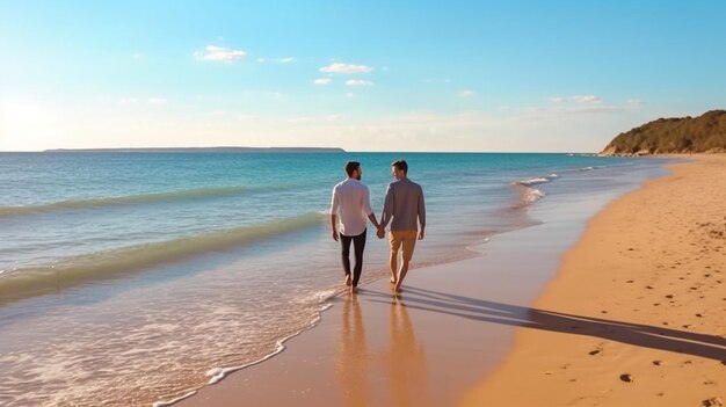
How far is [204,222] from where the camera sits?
18391 millimetres

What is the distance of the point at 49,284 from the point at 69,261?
2205mm

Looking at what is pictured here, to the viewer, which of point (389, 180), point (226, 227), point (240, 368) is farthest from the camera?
point (389, 180)

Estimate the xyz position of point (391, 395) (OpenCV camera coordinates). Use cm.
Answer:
(21, 143, 444)

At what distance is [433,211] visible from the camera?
67.2ft

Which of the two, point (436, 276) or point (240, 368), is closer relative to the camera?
point (240, 368)

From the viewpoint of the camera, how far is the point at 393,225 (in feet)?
26.3

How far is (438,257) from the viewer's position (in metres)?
11.0

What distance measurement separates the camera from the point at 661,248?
10438mm

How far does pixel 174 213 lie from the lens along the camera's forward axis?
21.3 metres

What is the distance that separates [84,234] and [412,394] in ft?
44.7

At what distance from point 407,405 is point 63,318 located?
15.9 ft

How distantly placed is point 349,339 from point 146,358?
1928mm

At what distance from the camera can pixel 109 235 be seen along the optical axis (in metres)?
15.2

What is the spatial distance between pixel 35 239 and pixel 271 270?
26.8 feet

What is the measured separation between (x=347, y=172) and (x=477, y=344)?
329 centimetres

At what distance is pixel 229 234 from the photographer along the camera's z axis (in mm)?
15086

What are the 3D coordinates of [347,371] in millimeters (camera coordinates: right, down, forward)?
(-131, 1407, 5004)

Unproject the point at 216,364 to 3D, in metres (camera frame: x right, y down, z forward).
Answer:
(-1.31, 1.44, 5.36)

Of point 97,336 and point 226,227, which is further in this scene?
point 226,227

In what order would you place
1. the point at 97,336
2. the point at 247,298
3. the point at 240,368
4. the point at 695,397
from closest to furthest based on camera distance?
the point at 695,397 < the point at 240,368 < the point at 97,336 < the point at 247,298

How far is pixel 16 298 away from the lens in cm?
823
